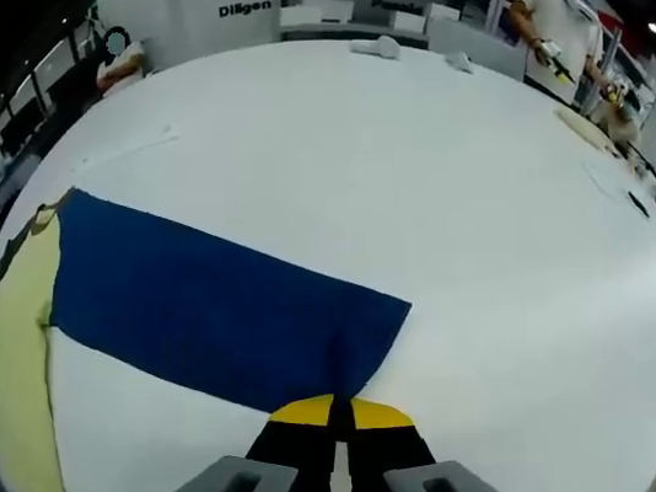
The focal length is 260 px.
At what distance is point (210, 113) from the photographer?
309mm

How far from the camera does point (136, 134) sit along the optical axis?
0.306 m

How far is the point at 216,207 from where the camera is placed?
0.199 metres

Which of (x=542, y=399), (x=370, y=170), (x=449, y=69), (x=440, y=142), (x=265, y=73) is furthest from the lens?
(x=449, y=69)

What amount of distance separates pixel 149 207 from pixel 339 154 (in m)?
0.189

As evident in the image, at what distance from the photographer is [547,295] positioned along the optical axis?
0.502ft

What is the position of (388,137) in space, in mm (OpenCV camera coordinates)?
(64, -120, 259)

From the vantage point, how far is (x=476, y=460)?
0.092 meters

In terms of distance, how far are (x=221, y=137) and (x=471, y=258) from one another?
0.282 m

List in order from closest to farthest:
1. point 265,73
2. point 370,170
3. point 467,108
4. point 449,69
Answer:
point 370,170, point 467,108, point 265,73, point 449,69

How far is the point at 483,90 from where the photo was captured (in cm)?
43.4

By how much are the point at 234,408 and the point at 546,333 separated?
0.219 m

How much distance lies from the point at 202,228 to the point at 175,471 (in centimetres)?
17.4

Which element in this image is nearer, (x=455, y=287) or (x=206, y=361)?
(x=206, y=361)

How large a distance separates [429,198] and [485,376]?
0.478 feet

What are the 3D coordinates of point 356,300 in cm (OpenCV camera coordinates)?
(1.7, 3.1, 14.5)

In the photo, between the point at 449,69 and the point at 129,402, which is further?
the point at 449,69

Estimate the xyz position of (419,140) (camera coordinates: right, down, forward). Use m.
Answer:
(0.099, -0.119, 0.259)

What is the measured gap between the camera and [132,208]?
0.204 m

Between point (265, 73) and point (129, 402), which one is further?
point (265, 73)

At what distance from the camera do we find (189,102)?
13.78 inches

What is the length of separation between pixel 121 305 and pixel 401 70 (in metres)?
0.580

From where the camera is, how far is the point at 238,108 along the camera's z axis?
0.309 metres
